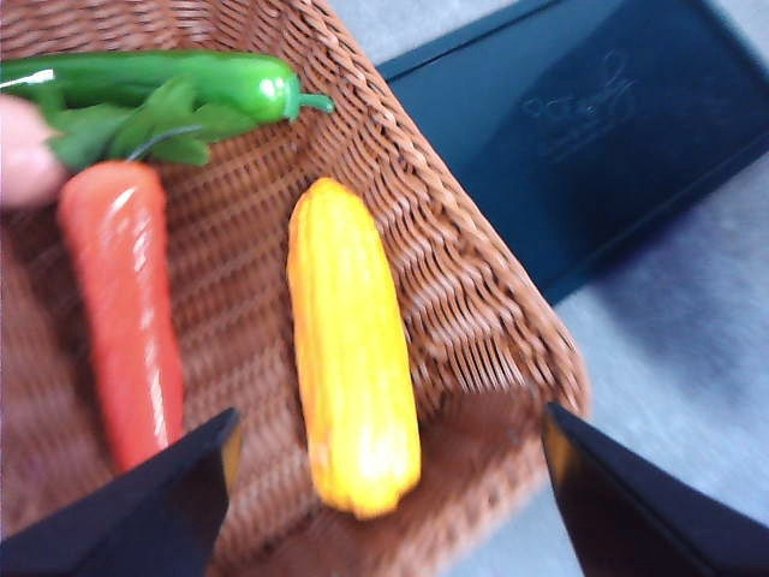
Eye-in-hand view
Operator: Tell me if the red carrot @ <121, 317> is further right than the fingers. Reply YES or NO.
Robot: NO.
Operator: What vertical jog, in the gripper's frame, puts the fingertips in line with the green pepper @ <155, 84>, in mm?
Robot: 71 up
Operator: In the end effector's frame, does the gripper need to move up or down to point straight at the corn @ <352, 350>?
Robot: down
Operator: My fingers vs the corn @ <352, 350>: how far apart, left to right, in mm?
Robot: 17 left
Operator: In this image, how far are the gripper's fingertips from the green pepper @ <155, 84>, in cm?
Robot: 19.2
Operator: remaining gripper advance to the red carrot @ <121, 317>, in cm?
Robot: 8.9
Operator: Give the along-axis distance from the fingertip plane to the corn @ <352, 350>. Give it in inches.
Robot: 3.3
